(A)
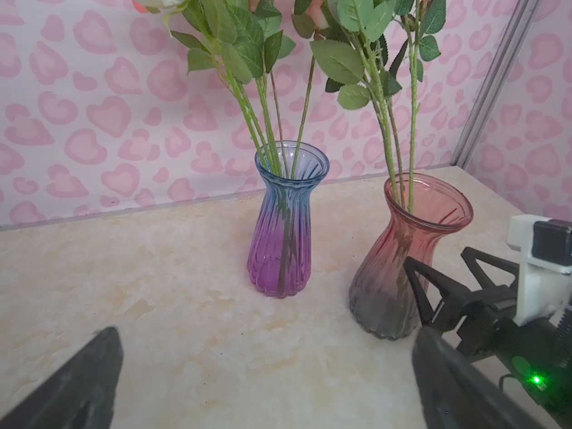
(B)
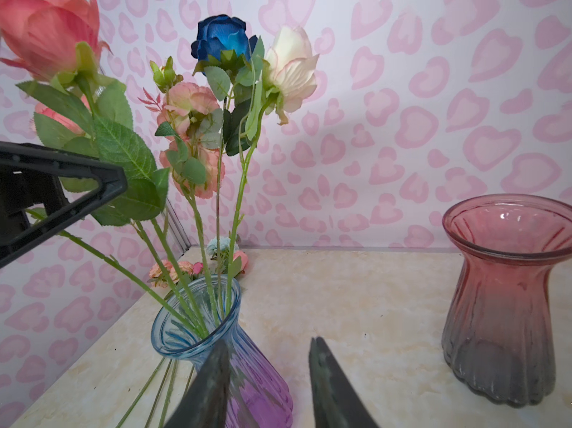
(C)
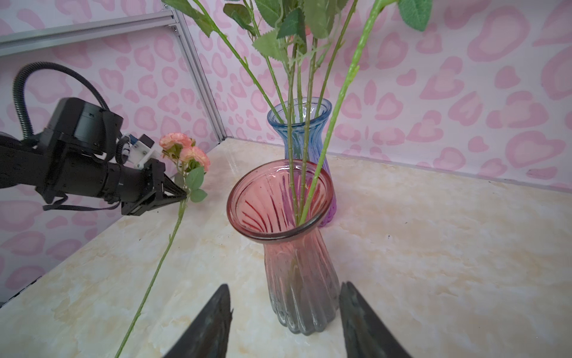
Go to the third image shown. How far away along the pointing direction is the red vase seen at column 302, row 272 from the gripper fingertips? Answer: ~3.3 inches
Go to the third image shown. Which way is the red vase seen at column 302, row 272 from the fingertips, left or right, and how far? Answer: right by 0.9 inches
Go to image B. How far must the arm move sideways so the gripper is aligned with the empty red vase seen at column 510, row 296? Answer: right by 9.1 inches
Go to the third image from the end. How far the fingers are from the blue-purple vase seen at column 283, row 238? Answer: ~13.8 inches
